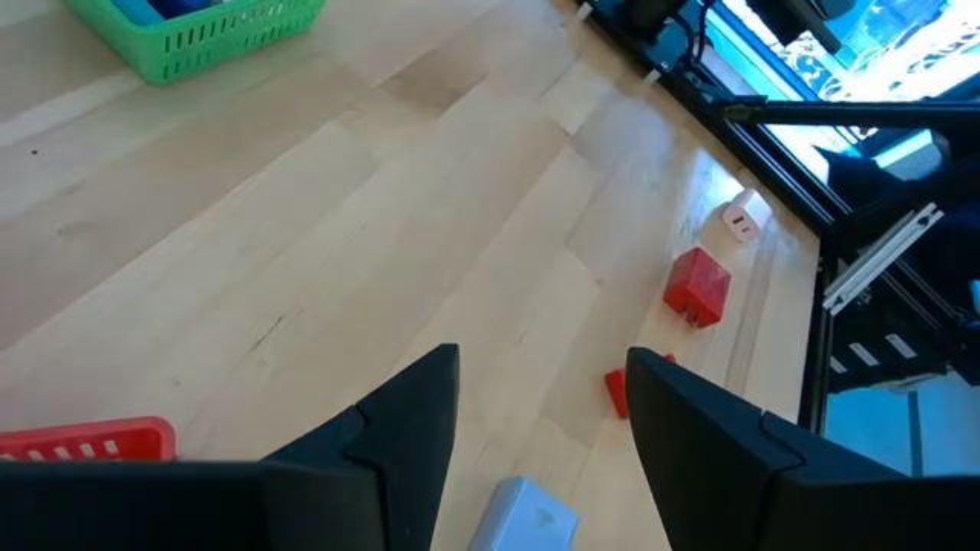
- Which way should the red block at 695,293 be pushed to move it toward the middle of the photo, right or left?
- Left.
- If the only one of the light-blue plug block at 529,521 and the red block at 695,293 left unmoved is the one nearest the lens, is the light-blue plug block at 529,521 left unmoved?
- Yes.
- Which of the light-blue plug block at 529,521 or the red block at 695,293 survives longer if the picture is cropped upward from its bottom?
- The red block.
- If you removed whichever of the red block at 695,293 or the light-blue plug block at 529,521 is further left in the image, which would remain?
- The red block.
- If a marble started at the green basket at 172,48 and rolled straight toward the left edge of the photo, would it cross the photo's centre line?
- No.
